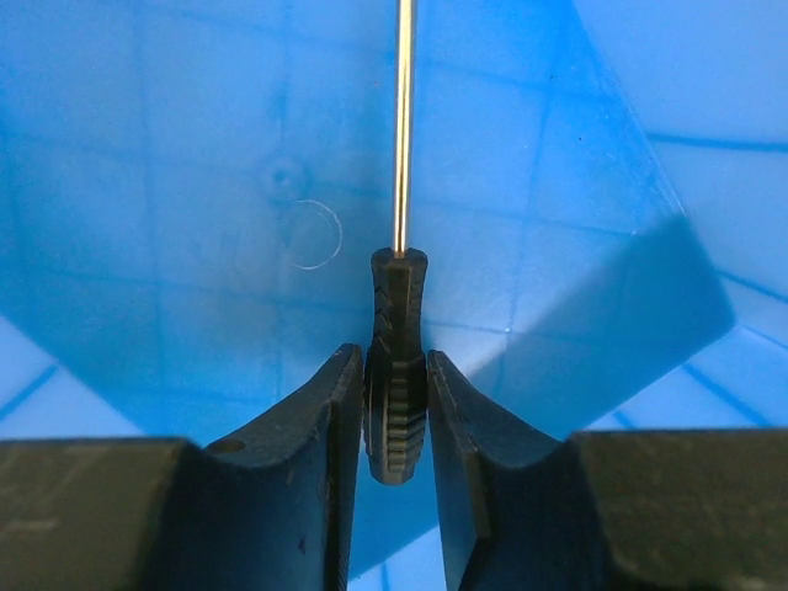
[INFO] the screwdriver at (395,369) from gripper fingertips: 0.015m
